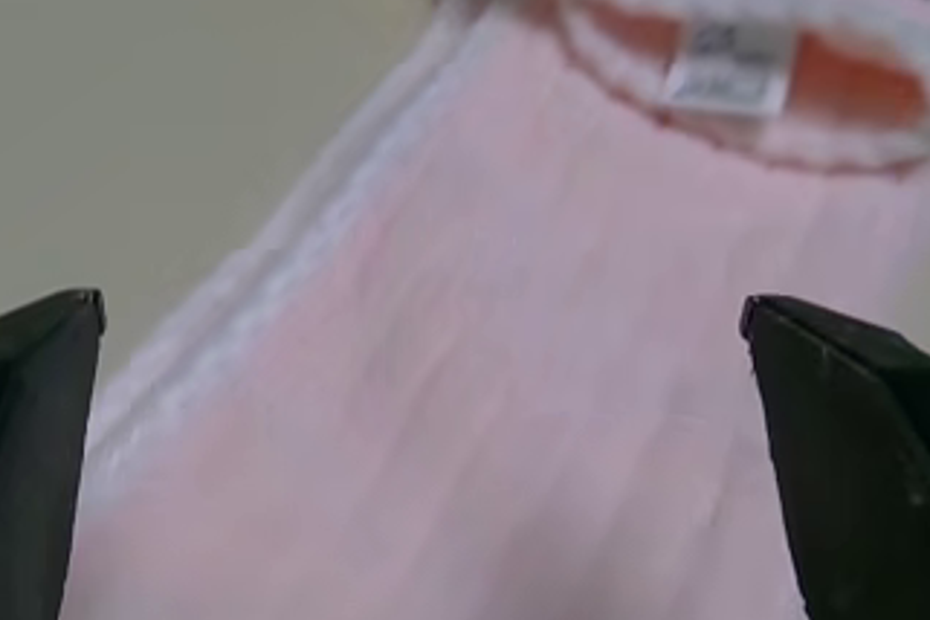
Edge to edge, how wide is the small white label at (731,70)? 2.6cm
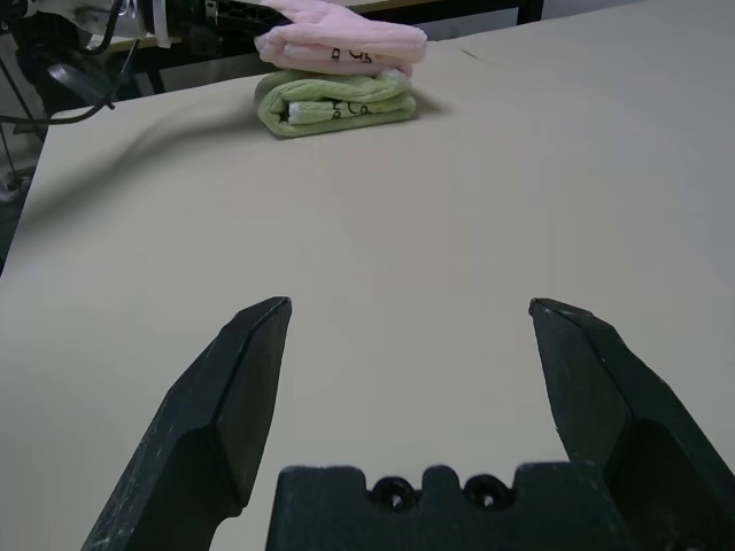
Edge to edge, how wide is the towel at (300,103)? 5.6cm
